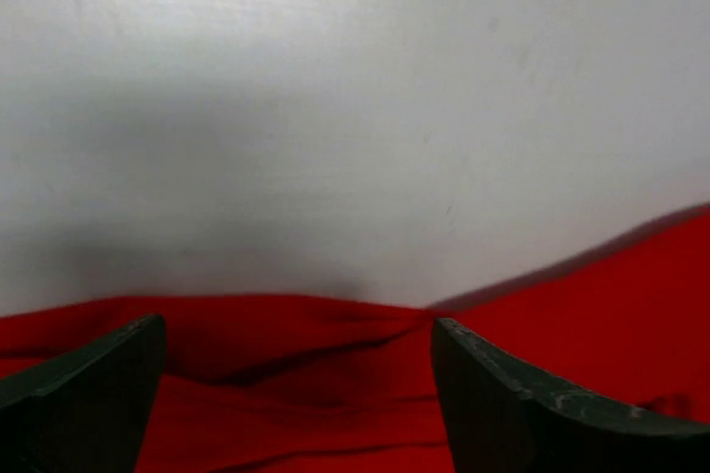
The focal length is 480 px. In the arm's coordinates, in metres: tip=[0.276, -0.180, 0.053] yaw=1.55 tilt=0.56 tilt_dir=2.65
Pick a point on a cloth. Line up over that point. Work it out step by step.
Cloth: pixel (334, 439)
Spot straight below the gripper: (270, 277)
Error right in the picture ≈ 0.025 m
Error up in the picture ≈ -0.078 m
Picture right, in the arm's axes = (cos(yaw), sin(yaw)) = (cos(1.55), sin(1.55)) = (0.021, 1.000)
Picture up, in the arm's axes = (-sin(yaw), cos(yaw)) = (-1.000, 0.021)
Move = error right × picture right + error up × picture up = 0.025 × (0.021, 1.000) + (-0.078) × (-1.000, 0.021) = (0.079, 0.023) m
Target = tip + move = (0.276, -0.180) + (0.079, 0.023) = (0.355, -0.157) m
Length of the move = √(0.079² + 0.023²) = 0.082 m
Lined up before moving (within 0.02 m)? 0.082 ≥ 0.02, so no
